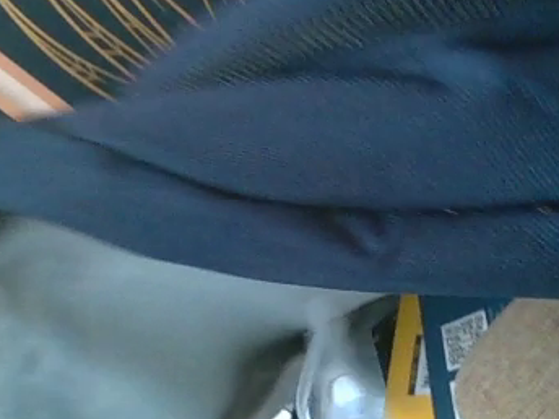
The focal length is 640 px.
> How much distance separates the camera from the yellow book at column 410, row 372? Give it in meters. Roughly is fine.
That's 0.32 m.
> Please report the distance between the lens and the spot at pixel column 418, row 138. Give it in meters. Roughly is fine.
Depth: 0.10 m.
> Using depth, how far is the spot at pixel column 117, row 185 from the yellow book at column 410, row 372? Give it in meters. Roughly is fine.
Somewhere around 0.25 m.
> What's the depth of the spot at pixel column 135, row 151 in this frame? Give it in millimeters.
101 mm.
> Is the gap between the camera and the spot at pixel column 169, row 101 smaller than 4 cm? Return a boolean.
false
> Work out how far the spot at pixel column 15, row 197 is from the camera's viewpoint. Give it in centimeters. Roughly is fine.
10 cm, roughly.
